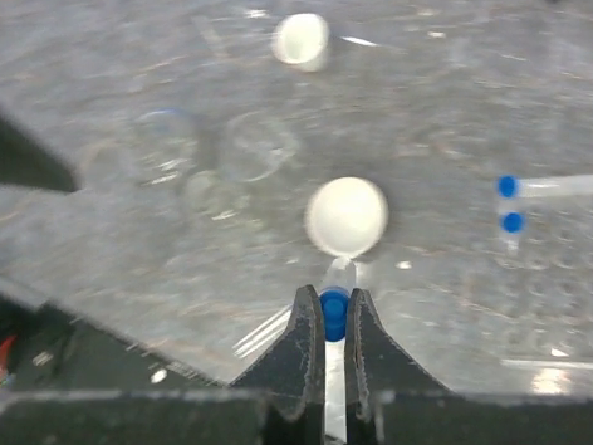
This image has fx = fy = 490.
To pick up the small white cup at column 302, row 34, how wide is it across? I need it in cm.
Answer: Best guess: 5 centimetres.
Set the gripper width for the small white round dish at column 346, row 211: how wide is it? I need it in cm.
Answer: Roughly 7 centimetres.
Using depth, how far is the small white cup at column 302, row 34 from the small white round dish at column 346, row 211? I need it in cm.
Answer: Around 17 centimetres, point to point.
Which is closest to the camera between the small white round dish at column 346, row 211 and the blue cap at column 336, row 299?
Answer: Should be the blue cap.
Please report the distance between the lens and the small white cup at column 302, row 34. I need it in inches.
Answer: Looks like 17 inches.
